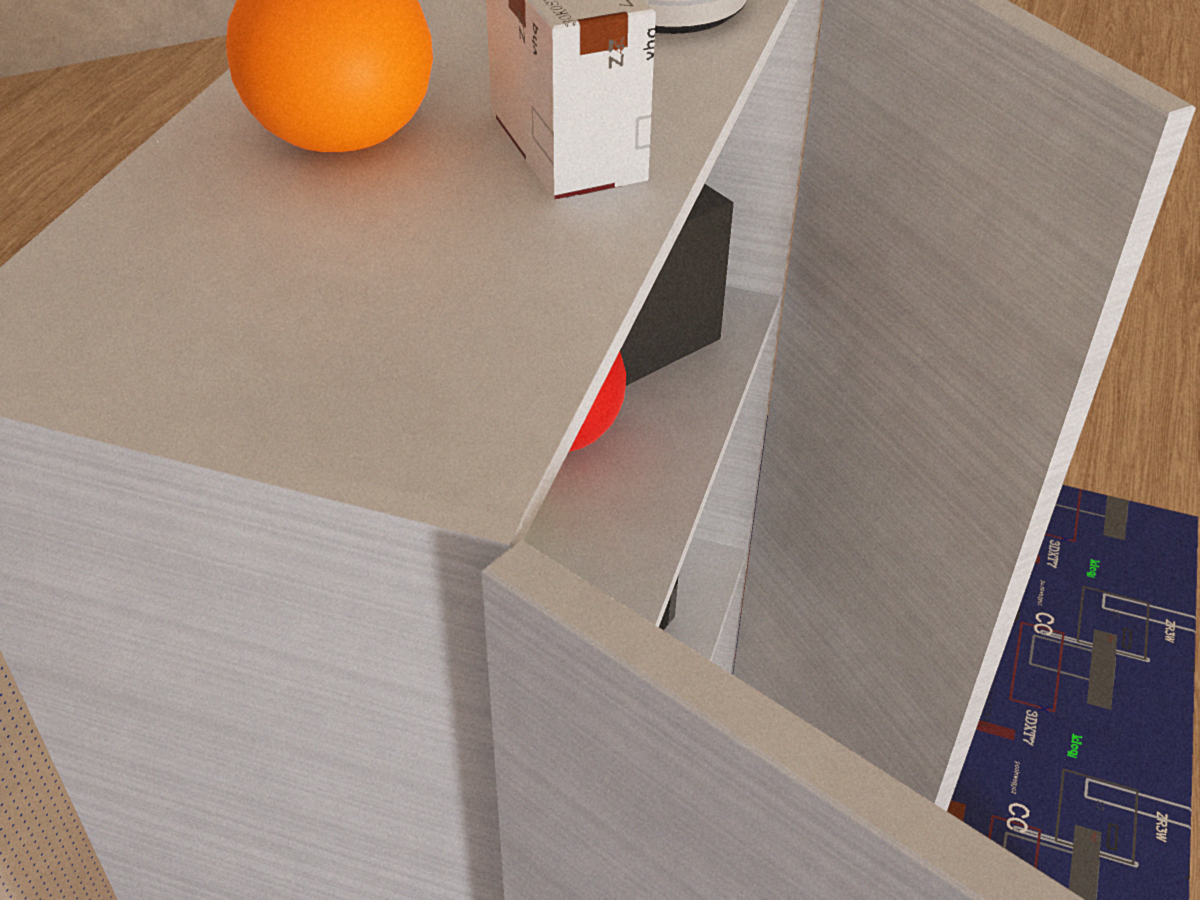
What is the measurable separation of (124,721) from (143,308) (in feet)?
0.484

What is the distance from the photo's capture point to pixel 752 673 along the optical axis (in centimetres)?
97.6

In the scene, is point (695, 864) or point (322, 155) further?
point (322, 155)

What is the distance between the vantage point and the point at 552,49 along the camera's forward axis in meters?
0.399

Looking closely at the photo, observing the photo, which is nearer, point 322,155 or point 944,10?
point 322,155

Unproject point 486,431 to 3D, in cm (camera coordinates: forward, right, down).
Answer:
(35.1, -3.0, -0.5)

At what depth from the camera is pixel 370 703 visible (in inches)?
15.28

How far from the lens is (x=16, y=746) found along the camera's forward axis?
0.985 metres

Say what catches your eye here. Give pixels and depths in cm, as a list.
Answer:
- box (574, 88): 41.0 cm

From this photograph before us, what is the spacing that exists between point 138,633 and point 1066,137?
1.310ft

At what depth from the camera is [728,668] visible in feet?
3.281

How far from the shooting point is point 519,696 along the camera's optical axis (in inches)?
13.32

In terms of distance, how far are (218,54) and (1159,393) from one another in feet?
8.470

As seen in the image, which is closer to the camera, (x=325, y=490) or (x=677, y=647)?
(x=677, y=647)

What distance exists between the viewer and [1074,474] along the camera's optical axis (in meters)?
2.440

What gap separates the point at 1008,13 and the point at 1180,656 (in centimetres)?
76.2

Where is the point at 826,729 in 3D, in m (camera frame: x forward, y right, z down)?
(0.897, 0.154, 0.191)

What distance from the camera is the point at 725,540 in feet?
2.984
